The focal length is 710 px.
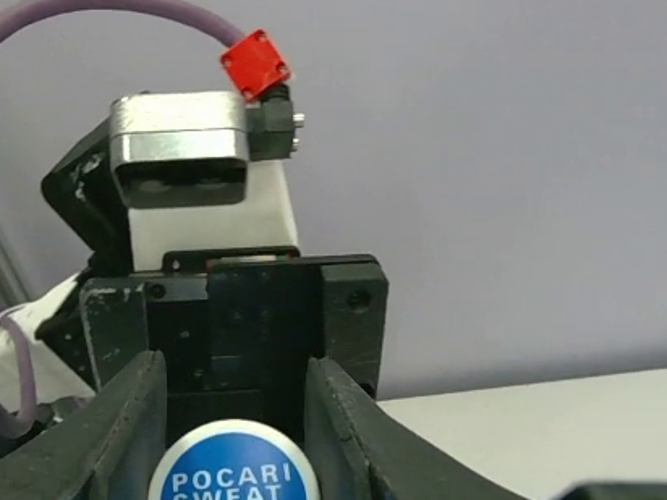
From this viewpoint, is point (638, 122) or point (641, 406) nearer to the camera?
point (638, 122)

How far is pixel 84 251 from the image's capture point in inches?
27.25

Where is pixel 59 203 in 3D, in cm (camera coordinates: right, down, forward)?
(-12.7, -2.2, 31.4)

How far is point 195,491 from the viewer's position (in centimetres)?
11.2

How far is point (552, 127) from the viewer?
64.4cm

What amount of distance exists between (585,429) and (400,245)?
0.936 feet

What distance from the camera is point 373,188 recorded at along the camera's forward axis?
667mm

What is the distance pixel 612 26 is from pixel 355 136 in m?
0.22

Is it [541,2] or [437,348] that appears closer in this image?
[541,2]

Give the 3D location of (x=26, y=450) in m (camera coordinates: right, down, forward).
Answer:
(-0.041, 0.027, 0.089)

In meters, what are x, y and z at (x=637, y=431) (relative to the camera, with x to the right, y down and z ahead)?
(0.313, 0.190, 0.760)

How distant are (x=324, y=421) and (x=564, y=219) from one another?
62.9 cm

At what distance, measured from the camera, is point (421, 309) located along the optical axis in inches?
29.81

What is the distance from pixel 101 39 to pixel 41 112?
0.09 metres

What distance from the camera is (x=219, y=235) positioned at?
25.1 centimetres

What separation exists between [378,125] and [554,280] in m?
0.26

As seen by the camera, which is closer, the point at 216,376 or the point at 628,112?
the point at 216,376

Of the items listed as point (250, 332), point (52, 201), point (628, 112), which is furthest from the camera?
point (628, 112)

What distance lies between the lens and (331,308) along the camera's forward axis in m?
0.24

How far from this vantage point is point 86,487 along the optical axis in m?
0.08

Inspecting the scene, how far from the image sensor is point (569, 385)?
817 mm

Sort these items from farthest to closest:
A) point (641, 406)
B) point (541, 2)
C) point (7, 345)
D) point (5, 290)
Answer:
point (641, 406) → point (5, 290) → point (541, 2) → point (7, 345)

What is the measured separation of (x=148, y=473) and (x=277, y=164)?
144 millimetres
